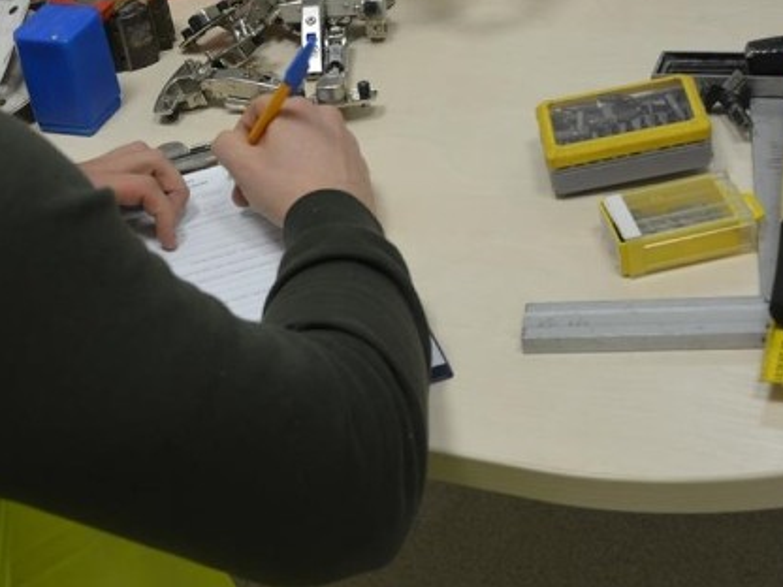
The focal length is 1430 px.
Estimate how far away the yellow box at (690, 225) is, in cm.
84.9
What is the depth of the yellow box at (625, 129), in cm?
91.3
